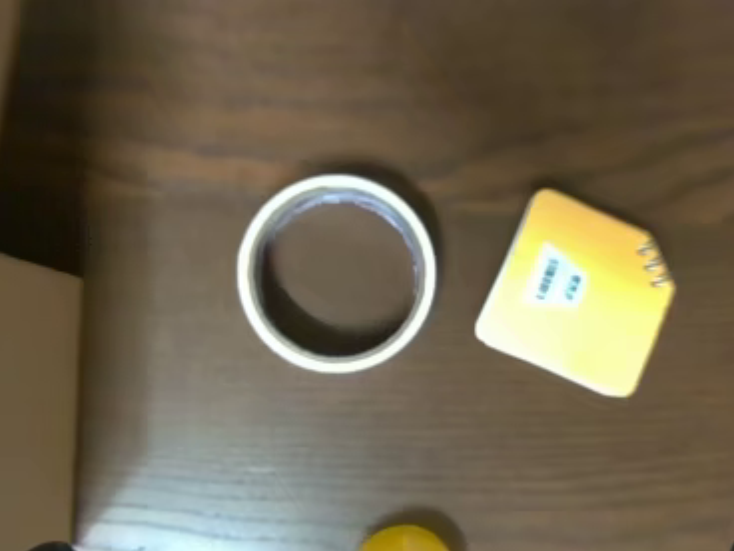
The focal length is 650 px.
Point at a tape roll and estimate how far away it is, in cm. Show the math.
Location: (330, 188)
Endpoints: (337, 174), (337, 372)
Size in pixels = 372 - 174 = 198 px
Actual size ≈ 9.0 cm
Depth = focal length * actual size / size in pixels = 650 * 9.0 / 198 = 29.5 cm
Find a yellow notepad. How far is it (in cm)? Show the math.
Location: (583, 292)
Endpoints: (506, 261), (657, 328)
Size in pixels = sqrt((657 - 506)^2 + (328 - 261)^2) = 165 px
Actual size ≈ 8.1 cm
Depth = focal length * actual size / size in pixels = 650 * 8.1 / 165 = 31.9 cm
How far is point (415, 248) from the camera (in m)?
0.306
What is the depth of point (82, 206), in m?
0.312
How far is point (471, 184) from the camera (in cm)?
32.4
